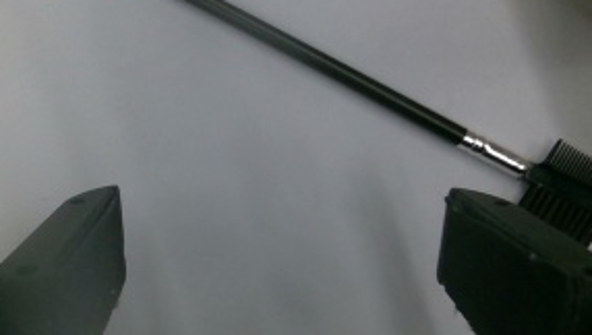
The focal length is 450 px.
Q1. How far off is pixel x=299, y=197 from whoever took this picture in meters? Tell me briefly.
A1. Along the camera's viewing axis, pixel x=299, y=197 is 0.143 metres out.

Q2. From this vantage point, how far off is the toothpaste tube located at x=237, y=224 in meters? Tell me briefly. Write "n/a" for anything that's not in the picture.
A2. n/a

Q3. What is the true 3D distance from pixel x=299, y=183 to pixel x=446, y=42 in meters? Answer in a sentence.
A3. The direct distance between pixel x=299, y=183 and pixel x=446, y=42 works out to 0.061 metres.

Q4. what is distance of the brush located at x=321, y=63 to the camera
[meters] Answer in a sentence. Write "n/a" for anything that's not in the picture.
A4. The picture puts the brush located at x=321, y=63 at a depth of 0.141 metres.

